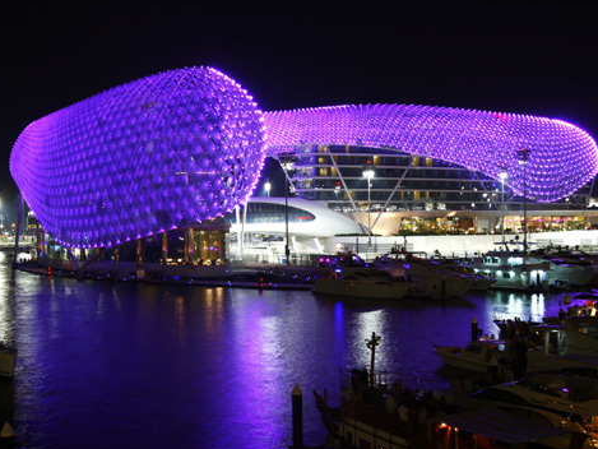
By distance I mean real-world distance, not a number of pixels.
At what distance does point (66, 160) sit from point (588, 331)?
66023 millimetres

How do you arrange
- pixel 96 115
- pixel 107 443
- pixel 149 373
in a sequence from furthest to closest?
pixel 96 115 > pixel 149 373 > pixel 107 443

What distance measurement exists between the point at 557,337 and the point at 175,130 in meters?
49.3

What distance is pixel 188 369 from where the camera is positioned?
28532 millimetres

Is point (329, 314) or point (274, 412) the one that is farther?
point (329, 314)

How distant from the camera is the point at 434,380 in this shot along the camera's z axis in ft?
81.9

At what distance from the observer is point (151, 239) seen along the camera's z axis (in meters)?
72.7

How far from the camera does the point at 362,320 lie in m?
40.1

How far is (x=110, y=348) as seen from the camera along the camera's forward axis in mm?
33469

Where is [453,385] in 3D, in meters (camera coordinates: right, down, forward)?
(3.65, 3.82, 18.90)

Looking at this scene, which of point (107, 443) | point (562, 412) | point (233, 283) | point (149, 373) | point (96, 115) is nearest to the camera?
point (562, 412)

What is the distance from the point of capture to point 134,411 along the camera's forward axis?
2251cm

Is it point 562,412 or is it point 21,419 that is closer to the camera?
point 562,412

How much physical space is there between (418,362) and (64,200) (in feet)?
196

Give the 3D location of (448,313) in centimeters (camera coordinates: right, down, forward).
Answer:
(804, 478, 4314)

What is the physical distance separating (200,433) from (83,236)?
59.9 meters

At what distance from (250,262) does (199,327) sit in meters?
37.3

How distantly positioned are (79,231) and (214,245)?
14.7 meters

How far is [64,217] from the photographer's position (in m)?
80.8

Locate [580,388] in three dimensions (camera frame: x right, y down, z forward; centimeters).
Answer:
(569, 331, 1598)

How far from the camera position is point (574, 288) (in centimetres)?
5600

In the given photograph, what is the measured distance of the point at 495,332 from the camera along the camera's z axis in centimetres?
3476

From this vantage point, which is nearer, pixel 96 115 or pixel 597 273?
pixel 597 273
